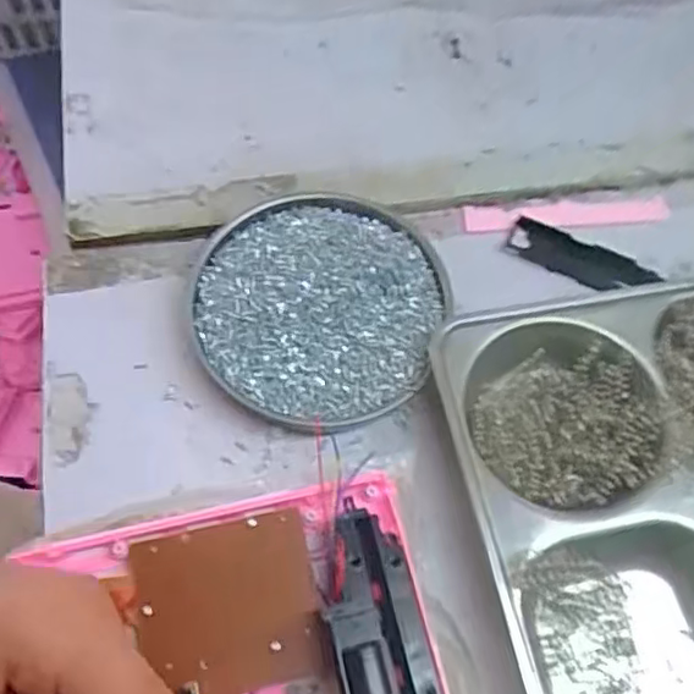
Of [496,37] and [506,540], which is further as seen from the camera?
[496,37]

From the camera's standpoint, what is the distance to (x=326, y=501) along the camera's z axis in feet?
1.046

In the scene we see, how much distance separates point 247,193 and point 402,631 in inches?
10.00

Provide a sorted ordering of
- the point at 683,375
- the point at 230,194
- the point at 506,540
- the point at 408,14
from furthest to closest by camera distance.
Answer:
the point at 408,14
the point at 230,194
the point at 683,375
the point at 506,540

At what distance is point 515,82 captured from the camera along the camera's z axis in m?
0.480

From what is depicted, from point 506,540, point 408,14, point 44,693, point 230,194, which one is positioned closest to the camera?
point 44,693

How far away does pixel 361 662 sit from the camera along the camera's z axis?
266 millimetres

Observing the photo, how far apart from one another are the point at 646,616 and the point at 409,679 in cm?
12.6

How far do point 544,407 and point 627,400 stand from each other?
4.0 cm

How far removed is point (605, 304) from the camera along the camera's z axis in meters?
0.378

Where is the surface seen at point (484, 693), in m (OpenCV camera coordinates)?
(0.059, 0.148, 0.314)

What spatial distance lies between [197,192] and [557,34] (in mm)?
265

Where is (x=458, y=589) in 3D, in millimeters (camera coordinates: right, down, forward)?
(52, 112, 340)

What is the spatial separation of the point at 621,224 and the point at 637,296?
7.4cm

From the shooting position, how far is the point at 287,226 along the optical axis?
399 millimetres

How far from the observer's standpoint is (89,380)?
0.381 m

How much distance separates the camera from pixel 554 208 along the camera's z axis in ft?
1.438

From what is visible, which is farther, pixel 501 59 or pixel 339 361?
pixel 501 59

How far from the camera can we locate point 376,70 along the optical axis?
0.474 metres

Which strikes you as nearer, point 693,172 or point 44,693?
point 44,693

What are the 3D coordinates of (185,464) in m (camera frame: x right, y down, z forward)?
(-0.081, 0.059, 0.367)

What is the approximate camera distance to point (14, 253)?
985mm

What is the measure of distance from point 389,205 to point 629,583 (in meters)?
0.233
